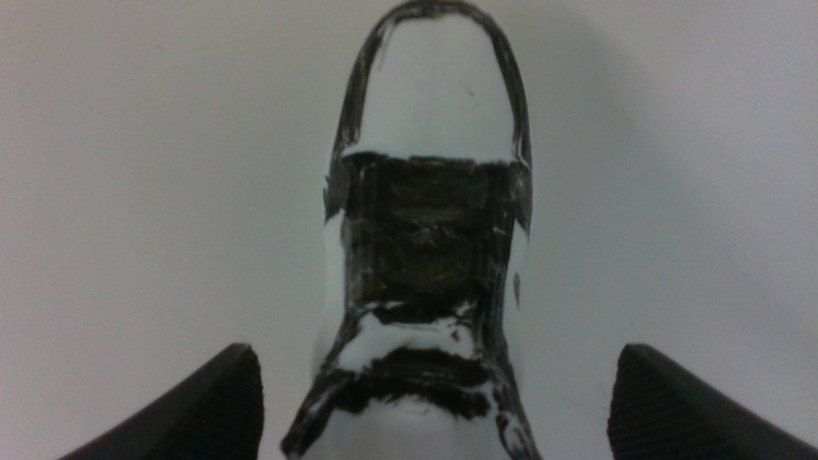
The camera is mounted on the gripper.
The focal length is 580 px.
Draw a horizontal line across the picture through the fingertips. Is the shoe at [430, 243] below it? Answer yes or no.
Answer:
No.
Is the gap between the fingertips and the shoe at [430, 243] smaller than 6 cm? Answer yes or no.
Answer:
Yes.
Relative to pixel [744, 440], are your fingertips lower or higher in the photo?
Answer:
Higher.
